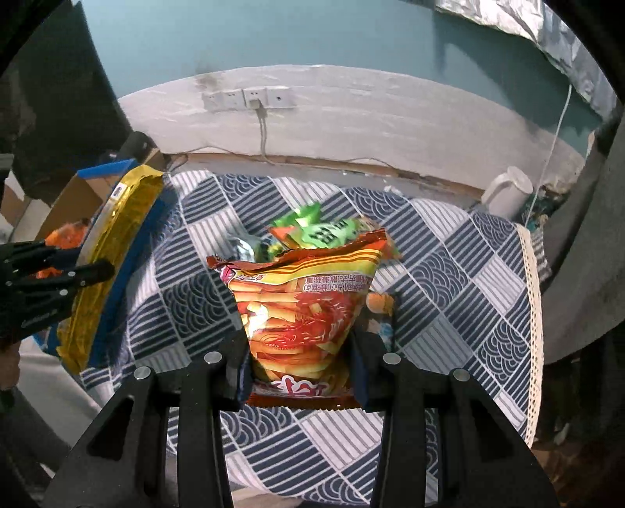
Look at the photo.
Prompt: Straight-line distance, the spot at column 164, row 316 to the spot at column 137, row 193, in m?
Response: 0.165

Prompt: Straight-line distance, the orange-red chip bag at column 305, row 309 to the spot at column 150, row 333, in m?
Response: 0.270

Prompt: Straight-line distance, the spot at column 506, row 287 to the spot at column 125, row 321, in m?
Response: 0.557

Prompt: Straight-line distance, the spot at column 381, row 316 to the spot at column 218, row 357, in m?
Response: 0.213

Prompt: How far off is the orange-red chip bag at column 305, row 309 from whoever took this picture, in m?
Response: 0.086

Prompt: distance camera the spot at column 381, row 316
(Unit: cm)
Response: 25.1

